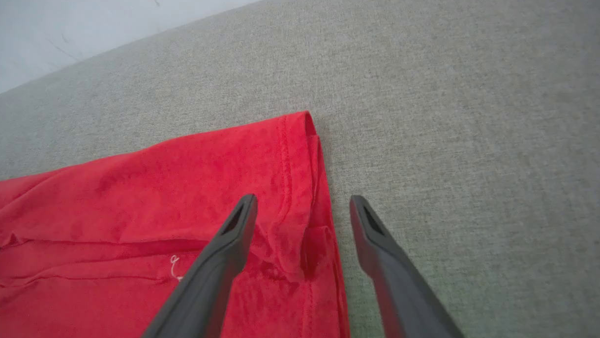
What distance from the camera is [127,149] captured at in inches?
8.33

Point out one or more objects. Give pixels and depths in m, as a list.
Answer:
- hem [315, 190]: 0.135 m

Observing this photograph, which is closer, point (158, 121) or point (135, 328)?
point (135, 328)

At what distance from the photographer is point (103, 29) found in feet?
1.500

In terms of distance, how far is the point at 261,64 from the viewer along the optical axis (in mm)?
219

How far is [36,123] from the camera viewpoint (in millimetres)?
290

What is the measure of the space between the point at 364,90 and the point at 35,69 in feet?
2.480

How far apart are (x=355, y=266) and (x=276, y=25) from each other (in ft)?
0.791

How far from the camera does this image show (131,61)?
0.300 m

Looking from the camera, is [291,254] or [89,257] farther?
[89,257]

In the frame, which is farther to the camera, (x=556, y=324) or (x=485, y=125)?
(x=485, y=125)

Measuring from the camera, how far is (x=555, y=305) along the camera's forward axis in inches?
3.93

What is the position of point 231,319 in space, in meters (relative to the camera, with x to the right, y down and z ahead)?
(-0.035, 0.077, 0.123)

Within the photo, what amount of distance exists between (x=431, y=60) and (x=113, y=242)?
0.251 meters

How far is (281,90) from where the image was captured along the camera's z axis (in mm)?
196

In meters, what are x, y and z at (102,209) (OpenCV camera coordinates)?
(-0.139, 0.029, 0.168)

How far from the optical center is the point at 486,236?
4.62 inches

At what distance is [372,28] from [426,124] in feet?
0.365
